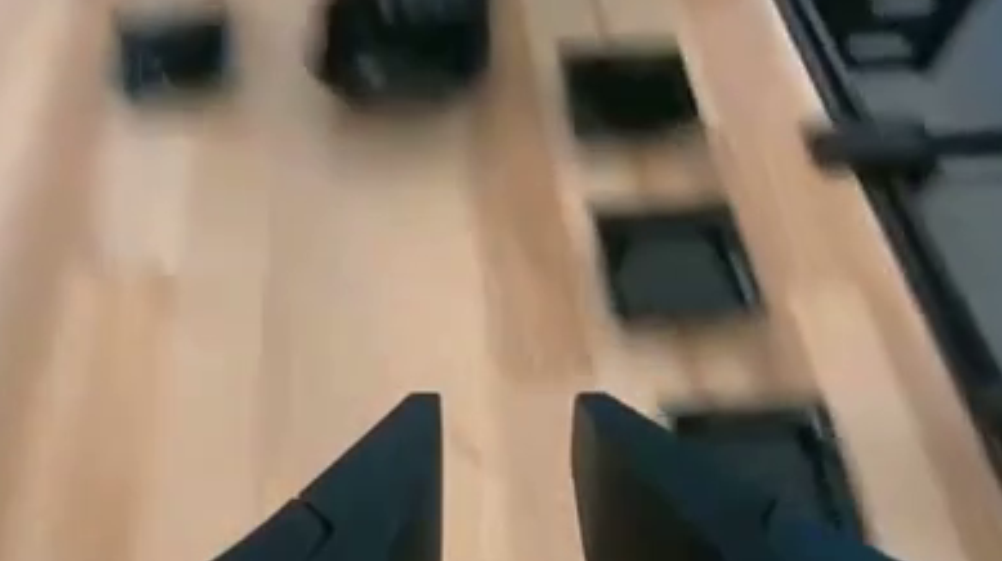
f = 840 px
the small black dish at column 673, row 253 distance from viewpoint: 36.4 cm
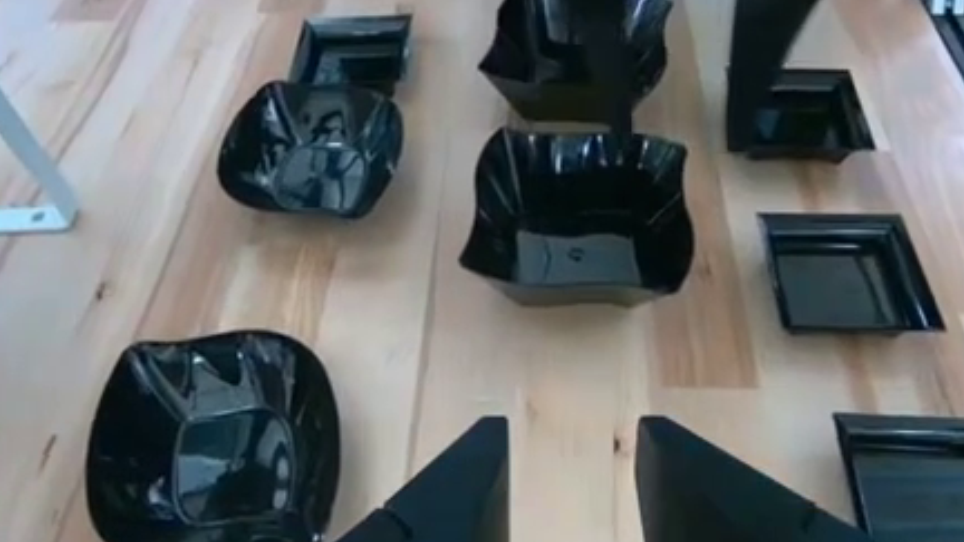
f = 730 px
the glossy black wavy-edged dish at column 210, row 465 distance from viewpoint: 25.4 cm
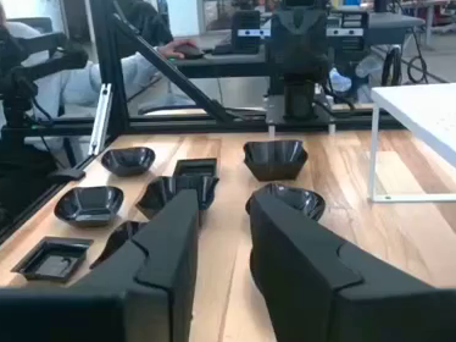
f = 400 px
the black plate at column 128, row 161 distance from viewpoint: 63.7 cm
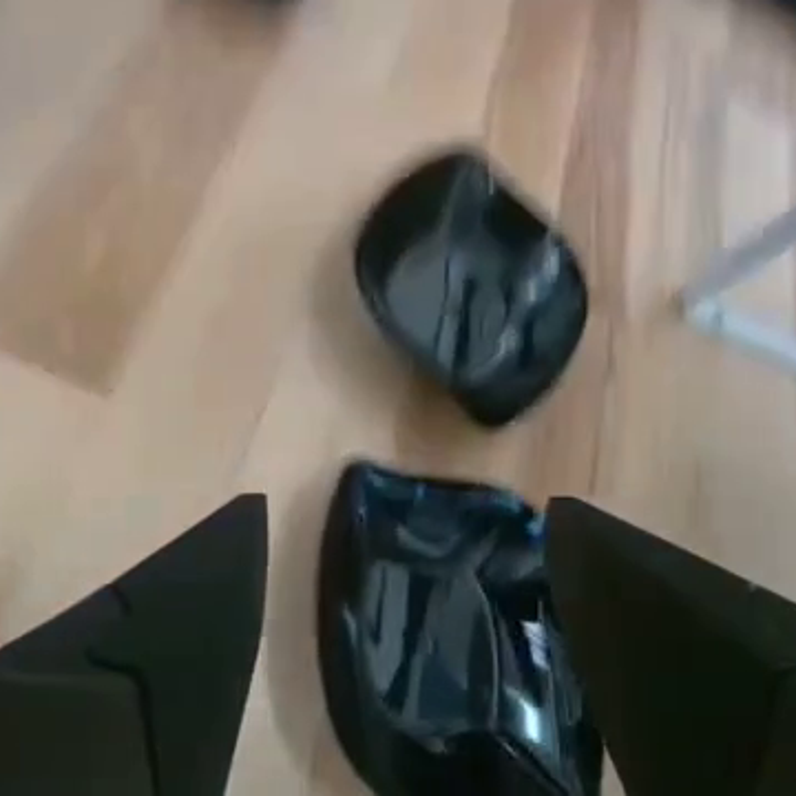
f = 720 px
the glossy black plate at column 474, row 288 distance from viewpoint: 23.5 cm
